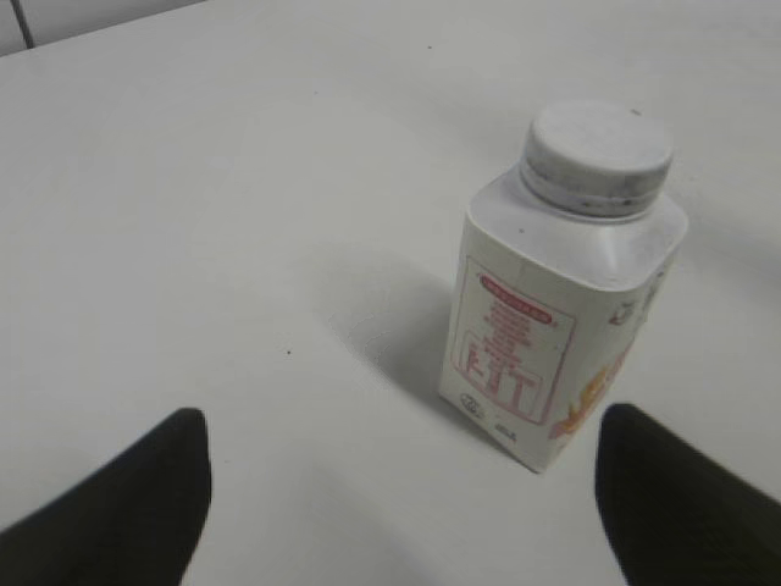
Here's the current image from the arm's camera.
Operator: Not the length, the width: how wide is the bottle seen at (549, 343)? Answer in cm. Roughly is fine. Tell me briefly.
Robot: To fit around the bottle seen at (549, 343), the fingers should spread 6cm.
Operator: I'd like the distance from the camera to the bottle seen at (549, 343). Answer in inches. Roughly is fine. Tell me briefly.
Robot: The depth of the bottle seen at (549, 343) is 7in.
